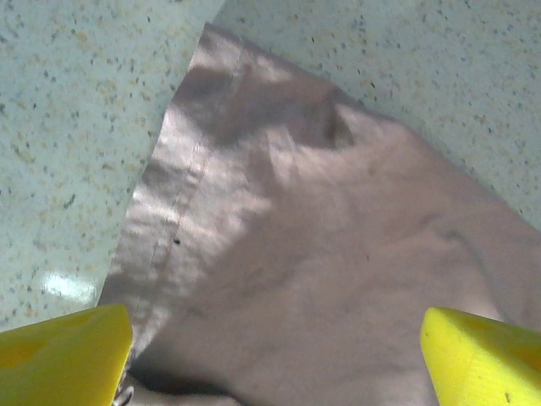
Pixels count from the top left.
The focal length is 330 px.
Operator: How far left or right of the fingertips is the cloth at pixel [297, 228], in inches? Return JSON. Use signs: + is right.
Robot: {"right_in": 0.5}
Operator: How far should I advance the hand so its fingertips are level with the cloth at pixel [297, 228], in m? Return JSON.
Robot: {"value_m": 0.093}
